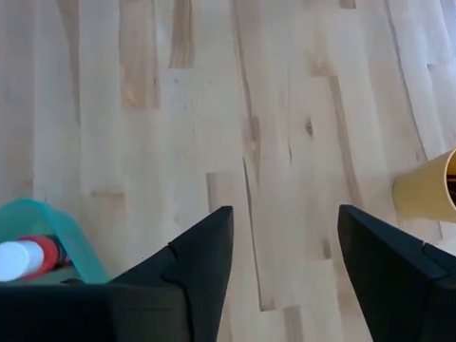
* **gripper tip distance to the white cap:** 0.22 metres
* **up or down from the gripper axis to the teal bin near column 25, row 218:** down
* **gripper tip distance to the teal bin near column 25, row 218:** 0.30 metres
